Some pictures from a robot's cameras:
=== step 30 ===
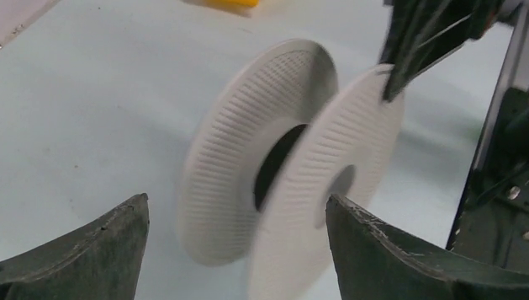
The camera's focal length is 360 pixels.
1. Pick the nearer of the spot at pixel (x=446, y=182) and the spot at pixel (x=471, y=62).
the spot at pixel (x=446, y=182)
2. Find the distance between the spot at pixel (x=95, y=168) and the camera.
Depth: 0.465 metres.
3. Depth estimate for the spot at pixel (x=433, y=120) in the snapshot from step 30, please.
0.542 metres, roughly.
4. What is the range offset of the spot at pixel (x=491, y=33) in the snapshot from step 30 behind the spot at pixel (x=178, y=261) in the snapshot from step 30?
About 0.229 metres further away.
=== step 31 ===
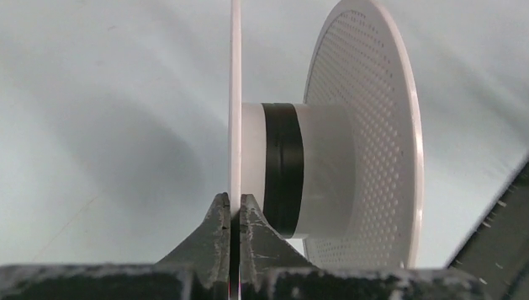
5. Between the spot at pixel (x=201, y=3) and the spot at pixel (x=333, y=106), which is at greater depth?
Farther: the spot at pixel (x=201, y=3)
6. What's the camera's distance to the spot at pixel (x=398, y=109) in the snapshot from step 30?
Somewhere near 0.283 metres.
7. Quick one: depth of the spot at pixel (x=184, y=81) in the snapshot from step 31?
Around 0.412 metres.
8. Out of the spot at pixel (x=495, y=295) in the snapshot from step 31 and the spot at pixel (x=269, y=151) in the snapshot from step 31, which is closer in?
The spot at pixel (x=269, y=151) in the snapshot from step 31, I think.
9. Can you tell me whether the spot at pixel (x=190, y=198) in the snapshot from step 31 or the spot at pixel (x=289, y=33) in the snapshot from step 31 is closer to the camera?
It looks like the spot at pixel (x=190, y=198) in the snapshot from step 31 is nearer.
